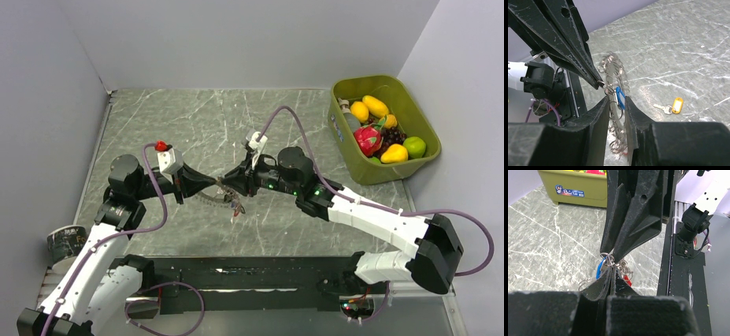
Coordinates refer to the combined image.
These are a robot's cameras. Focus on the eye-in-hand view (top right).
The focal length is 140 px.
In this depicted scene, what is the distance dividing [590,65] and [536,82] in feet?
0.917

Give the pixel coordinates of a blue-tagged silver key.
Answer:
(619, 98)

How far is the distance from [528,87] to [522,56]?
371 millimetres

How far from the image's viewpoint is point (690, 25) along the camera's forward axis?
508mm

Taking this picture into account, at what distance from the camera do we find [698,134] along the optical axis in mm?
32

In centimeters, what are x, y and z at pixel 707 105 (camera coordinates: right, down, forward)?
(23.0, 6.1, 35.9)

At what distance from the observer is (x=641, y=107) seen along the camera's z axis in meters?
0.398

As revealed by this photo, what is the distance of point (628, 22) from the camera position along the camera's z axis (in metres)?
0.597

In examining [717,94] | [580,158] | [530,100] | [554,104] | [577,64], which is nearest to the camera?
[580,158]

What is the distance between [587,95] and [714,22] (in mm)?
519

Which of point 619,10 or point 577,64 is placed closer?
point 577,64

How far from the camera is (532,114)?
0.471 m

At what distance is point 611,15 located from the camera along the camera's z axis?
635 millimetres

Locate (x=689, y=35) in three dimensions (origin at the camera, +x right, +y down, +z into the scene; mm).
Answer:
(243, -169, 485)

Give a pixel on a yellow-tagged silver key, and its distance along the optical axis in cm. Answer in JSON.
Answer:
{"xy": [677, 105], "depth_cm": 37.3}

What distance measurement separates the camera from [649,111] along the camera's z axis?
38.7 cm

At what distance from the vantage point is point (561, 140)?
4.5 centimetres

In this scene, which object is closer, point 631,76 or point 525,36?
point 525,36

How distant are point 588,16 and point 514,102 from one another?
0.462 meters
